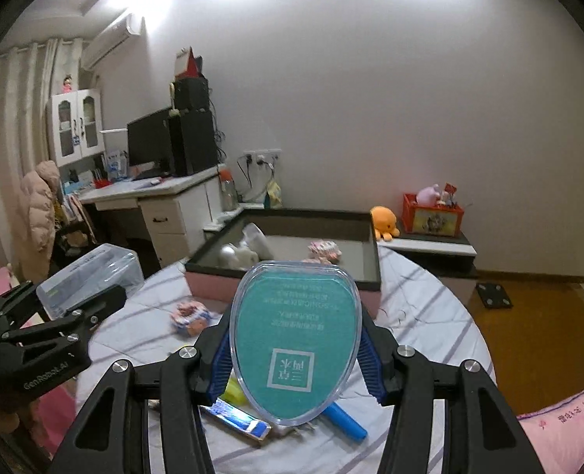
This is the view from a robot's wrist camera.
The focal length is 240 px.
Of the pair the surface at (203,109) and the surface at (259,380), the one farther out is the surface at (203,109).
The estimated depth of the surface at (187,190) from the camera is 44.5 in.
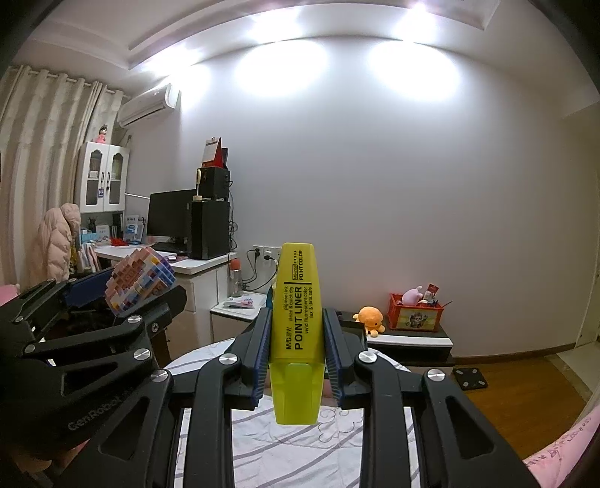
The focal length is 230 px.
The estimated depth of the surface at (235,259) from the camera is 60.8 in.
